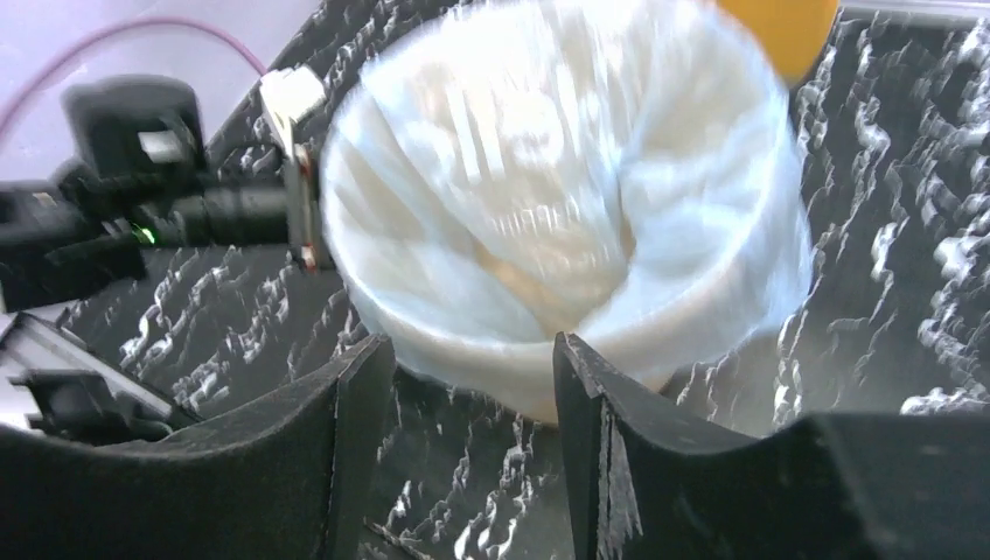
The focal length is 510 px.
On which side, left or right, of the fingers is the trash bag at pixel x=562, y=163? right
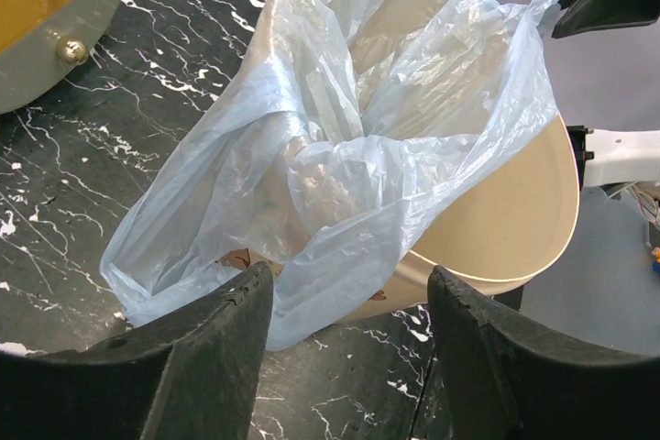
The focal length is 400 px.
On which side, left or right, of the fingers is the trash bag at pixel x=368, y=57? right
